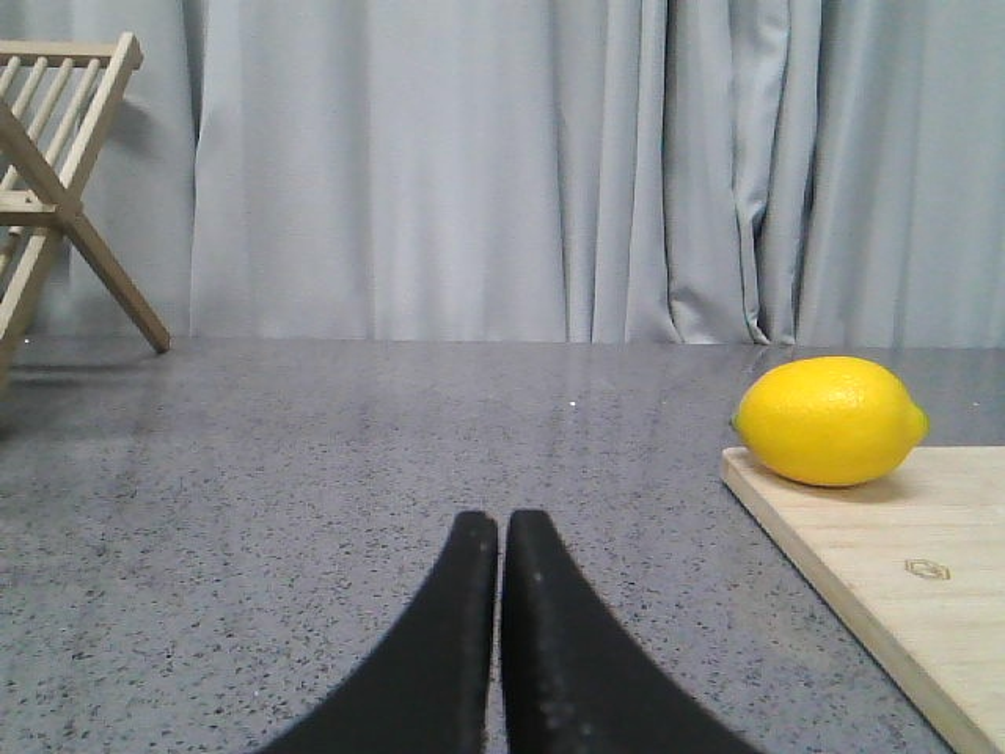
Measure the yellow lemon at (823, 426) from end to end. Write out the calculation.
Real size: about 7.4 cm
Edge pixels: (777, 473), (883, 367)
Size in pixels = sqrt((883 - 777)^2 + (473 - 367)^2) = 150 px
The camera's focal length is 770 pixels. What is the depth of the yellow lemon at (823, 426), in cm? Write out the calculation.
Depth = focal length * real size / size in pixels = 770 * 7.4 / 150 = 38.0 cm
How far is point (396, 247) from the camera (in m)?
0.782
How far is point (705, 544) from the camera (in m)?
0.380
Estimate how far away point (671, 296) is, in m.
0.794
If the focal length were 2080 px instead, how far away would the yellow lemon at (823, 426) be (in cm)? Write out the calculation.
Depth = focal length * real size / size in pixels = 2080 * 7.4 / 150 = 102.6 cm
